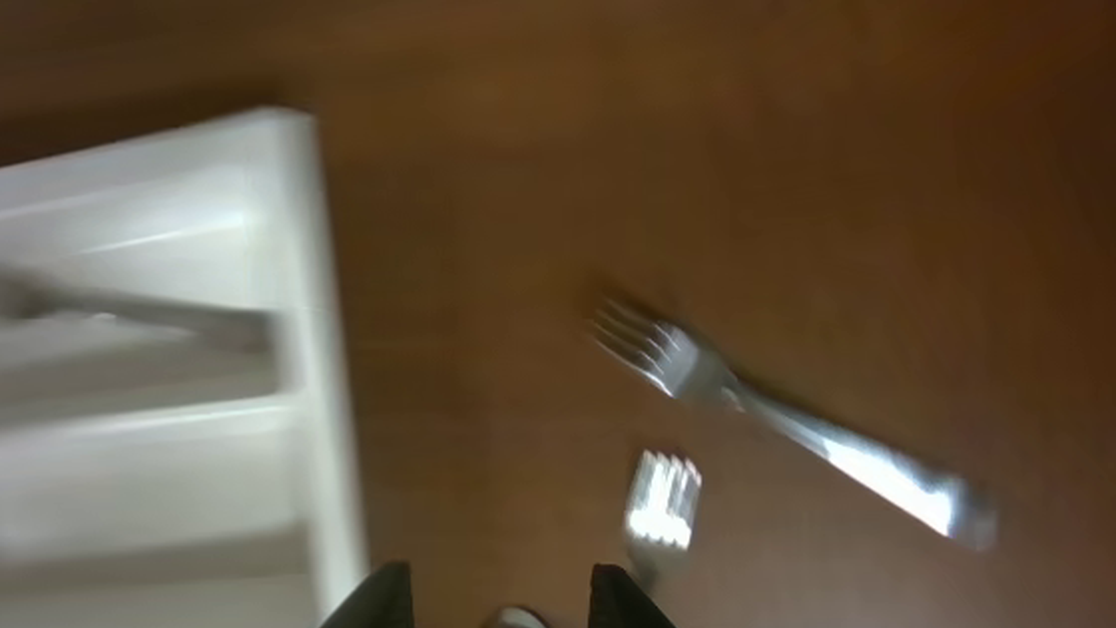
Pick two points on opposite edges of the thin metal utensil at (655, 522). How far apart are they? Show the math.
Actual size ~ 3.0 cm
Edges: (626, 516), (692, 530)
Size in the image = sqrt((692 - 626)**2 + (530 - 516)**2) = 67 px
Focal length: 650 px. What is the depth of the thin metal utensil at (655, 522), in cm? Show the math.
Distance from the camera = focal length * actual size / size in the image = 650 * 3.0 / 67 = 29.1 cm
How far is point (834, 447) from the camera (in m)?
0.279
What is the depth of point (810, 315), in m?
0.280
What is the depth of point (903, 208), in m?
0.272
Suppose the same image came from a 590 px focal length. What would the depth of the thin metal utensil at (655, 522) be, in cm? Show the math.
Distance from the camera = focal length * actual size / size in the image = 590 * 3.0 / 67 = 26.4 cm
